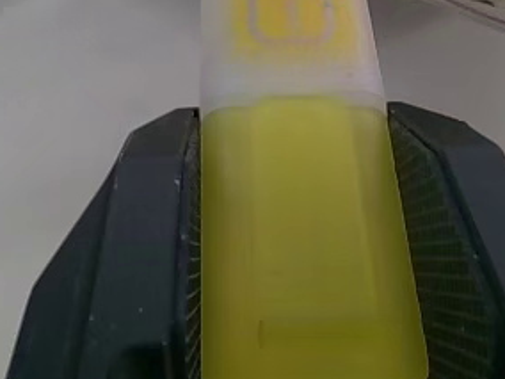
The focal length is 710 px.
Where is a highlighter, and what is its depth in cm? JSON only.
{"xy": [294, 129], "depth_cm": 8.8}
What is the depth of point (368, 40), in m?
0.10
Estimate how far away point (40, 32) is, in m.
0.19
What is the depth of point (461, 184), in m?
0.07
